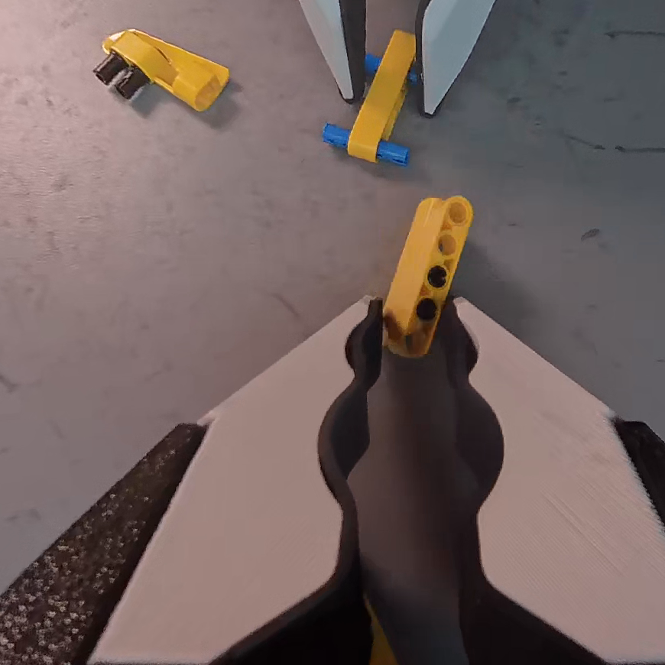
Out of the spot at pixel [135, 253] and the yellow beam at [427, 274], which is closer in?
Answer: The yellow beam at [427, 274].
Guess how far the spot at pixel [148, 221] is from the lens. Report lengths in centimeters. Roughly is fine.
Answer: 18 cm.
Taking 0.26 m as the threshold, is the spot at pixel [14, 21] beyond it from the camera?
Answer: No.
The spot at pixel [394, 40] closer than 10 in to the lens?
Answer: Yes.
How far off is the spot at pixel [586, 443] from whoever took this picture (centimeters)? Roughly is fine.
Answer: 9 cm.
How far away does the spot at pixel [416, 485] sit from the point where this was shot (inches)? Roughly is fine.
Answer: 6 in.
